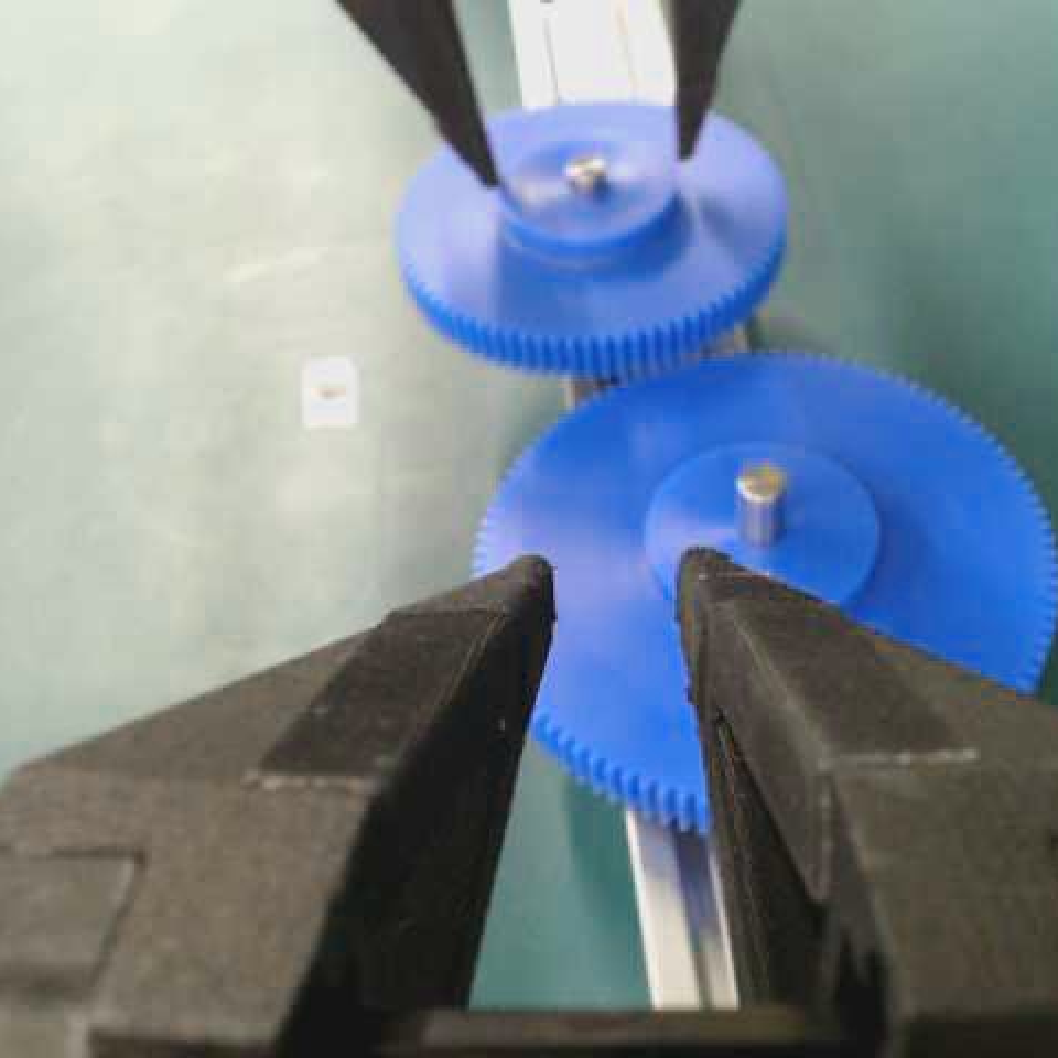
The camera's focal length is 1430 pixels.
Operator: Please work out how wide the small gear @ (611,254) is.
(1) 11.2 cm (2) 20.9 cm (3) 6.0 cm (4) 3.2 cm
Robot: 1
